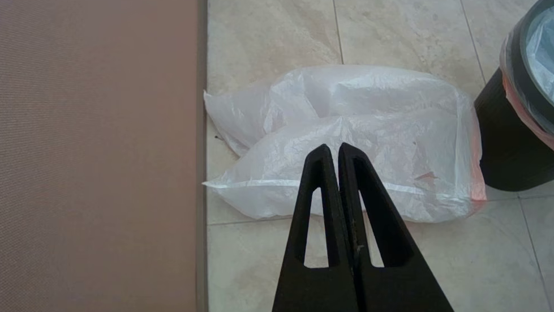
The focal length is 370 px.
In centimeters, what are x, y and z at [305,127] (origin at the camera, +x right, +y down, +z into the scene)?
(5.0, -4.9, 65.1)

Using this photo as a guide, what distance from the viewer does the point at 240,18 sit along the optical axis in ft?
3.006

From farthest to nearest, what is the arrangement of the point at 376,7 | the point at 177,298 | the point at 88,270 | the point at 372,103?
the point at 376,7 > the point at 372,103 > the point at 177,298 > the point at 88,270

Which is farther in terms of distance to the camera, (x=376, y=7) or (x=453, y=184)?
(x=376, y=7)

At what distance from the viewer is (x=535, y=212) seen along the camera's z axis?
0.682 meters

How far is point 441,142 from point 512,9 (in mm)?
562

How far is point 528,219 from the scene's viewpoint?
0.679 m

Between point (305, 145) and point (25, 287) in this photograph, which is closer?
point (25, 287)

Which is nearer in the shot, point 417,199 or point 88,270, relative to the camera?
point 88,270

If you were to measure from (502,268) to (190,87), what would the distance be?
0.671 m

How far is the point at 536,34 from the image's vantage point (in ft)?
1.635

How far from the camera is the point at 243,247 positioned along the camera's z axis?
0.678m

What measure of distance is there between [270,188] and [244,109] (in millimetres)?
179

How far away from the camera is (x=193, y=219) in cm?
63.2

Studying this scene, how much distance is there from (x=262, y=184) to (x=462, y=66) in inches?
22.60

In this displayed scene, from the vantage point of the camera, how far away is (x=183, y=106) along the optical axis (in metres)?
0.676

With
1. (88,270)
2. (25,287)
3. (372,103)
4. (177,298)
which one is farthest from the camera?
(372,103)

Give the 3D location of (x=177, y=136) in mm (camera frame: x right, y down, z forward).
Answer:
(-164, -31, 628)

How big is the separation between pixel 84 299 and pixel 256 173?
308mm

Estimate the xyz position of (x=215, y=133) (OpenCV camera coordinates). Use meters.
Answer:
(-0.125, -0.043, 0.766)

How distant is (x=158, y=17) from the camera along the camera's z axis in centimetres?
64.1

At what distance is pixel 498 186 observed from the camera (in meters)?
0.688

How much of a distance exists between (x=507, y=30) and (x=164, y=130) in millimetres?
837
